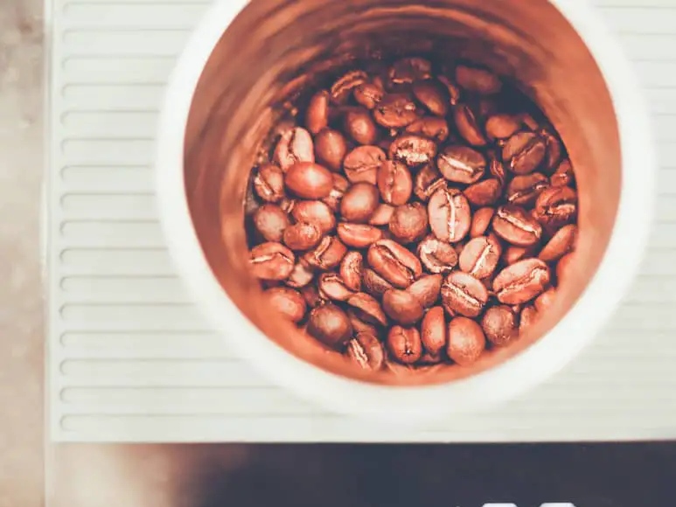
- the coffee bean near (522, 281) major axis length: 1.2 centimeters
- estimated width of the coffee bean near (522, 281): 0.8 centimeters
